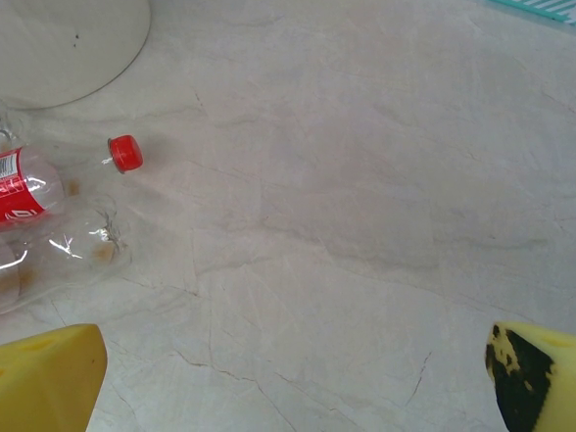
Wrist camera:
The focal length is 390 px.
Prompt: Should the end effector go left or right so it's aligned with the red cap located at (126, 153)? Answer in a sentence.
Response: For alignment with the red cap located at (126, 153), the direction of travel is left.

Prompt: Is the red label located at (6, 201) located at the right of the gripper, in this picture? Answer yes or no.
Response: No

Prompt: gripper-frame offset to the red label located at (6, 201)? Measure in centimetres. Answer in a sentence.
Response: In the gripper's frame, the offset from the fingertips to the red label located at (6, 201) is 22.4 centimetres left, 6.2 centimetres down and 19.9 centimetres forward.

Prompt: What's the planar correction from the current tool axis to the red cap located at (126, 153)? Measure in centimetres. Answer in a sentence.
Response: In the end effector's frame, pointing the fingers straight at the red cap located at (126, 153) calls for a shift of 13.9 centimetres left and 3.7 centimetres down.

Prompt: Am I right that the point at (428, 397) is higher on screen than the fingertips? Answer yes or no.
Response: No.

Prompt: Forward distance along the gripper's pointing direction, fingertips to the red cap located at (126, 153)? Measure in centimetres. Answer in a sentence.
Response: Projected onto the approach axis, the distance from the fingertips to the red cap located at (126, 153) comes to 24.0 centimetres.

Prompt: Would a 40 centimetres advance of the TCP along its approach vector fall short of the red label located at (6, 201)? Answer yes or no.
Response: No

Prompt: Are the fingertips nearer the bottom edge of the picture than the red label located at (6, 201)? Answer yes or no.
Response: Yes.

